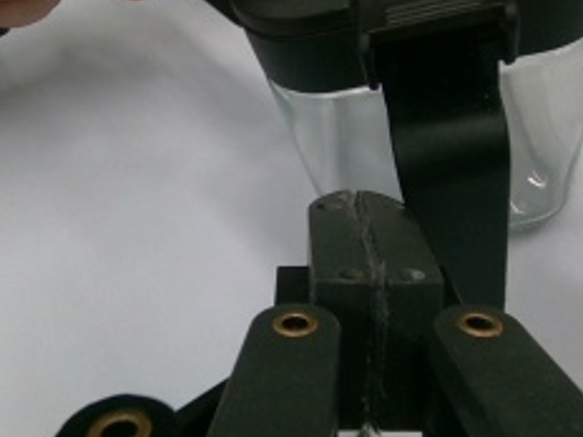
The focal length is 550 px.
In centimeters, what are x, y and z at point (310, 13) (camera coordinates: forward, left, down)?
(10.1, -0.4, -3.8)

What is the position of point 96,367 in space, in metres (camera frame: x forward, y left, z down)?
(0.170, 0.060, 0.046)

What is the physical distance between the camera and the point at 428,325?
7.5 cm

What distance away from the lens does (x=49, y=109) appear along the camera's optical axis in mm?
254

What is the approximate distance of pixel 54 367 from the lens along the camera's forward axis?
0.175 m

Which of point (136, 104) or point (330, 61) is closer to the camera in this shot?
point (330, 61)

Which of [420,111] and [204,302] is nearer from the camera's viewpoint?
[420,111]

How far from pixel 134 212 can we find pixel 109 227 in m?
0.011

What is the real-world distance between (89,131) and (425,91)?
18.7cm

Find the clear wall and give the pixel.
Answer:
(549, 121)

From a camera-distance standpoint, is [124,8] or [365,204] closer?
[365,204]

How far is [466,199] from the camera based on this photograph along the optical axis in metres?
0.084

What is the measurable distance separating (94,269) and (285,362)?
5.75 inches

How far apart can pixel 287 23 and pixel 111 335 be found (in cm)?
11.8

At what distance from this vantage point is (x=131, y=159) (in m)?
0.219

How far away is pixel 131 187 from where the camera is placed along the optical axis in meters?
0.210

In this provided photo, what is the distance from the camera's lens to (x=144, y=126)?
0.228 meters

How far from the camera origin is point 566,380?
60mm
